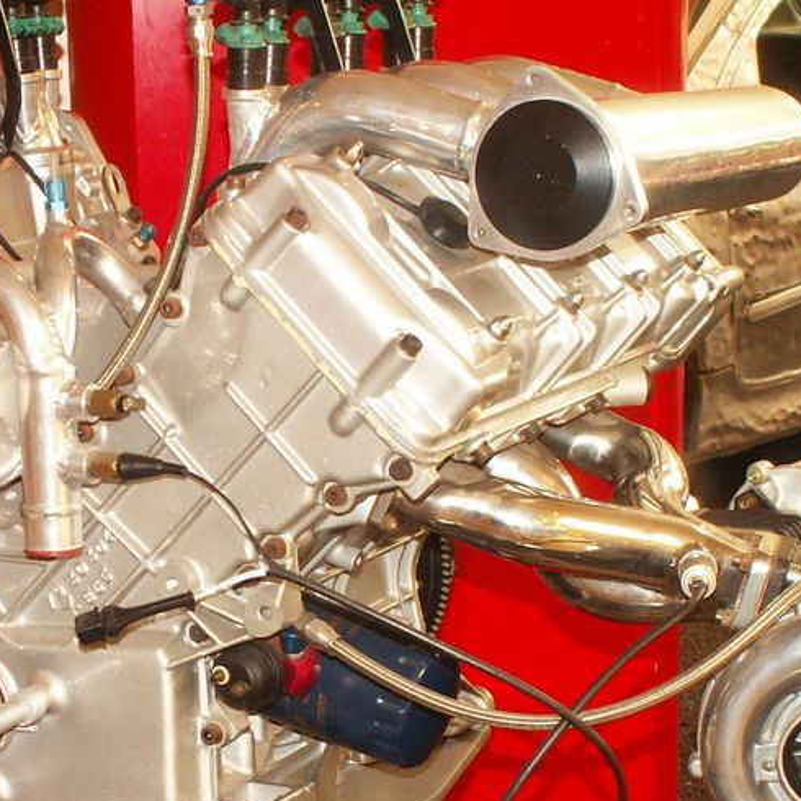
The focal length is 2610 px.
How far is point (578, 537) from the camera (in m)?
1.61
